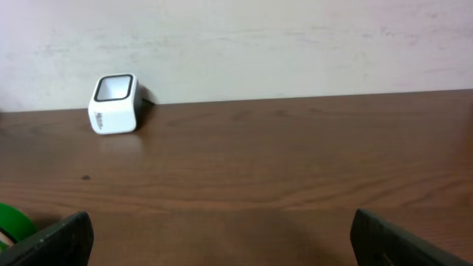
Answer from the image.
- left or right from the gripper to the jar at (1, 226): left
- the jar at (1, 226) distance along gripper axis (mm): 119
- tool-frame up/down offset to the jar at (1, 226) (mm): 109 down
